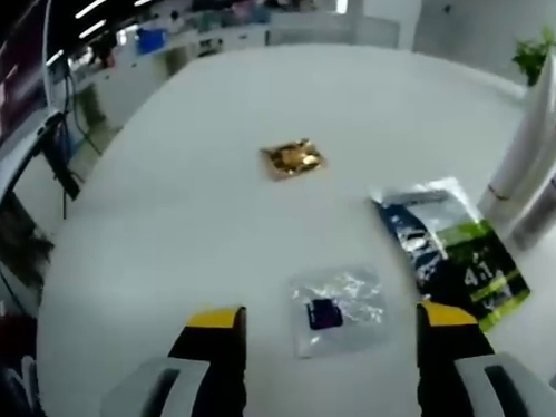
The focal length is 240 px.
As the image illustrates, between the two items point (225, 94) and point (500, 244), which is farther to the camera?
point (225, 94)

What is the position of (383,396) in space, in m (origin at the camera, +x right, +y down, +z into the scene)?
(0.058, 0.118, 0.101)

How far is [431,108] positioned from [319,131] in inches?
9.78

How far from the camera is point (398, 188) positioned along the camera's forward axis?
0.21 meters

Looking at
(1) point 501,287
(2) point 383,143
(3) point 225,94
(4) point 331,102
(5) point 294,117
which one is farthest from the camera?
(3) point 225,94

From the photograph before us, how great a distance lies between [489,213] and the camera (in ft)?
0.54

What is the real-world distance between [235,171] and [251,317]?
6.29 inches

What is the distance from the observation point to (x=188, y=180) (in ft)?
0.85

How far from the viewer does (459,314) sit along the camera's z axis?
0.07 m

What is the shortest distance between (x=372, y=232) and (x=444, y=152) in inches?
7.18

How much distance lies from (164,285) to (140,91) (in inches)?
99.91

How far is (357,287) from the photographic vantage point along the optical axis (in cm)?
15.6

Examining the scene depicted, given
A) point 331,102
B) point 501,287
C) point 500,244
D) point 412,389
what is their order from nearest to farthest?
1. point 412,389
2. point 501,287
3. point 500,244
4. point 331,102

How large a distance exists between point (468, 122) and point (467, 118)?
20 millimetres

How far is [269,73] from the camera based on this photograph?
51.2cm

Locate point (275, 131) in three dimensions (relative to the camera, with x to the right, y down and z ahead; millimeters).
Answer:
(-5, -104, 308)

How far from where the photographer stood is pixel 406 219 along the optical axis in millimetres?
185

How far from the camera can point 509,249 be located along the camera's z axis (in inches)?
5.70

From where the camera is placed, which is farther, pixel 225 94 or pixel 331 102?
pixel 225 94

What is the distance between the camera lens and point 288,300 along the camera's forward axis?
157 mm

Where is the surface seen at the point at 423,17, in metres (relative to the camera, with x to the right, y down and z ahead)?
(1.717, -2.520, 1.848)

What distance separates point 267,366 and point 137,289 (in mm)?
128

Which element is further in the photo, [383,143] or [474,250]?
[383,143]
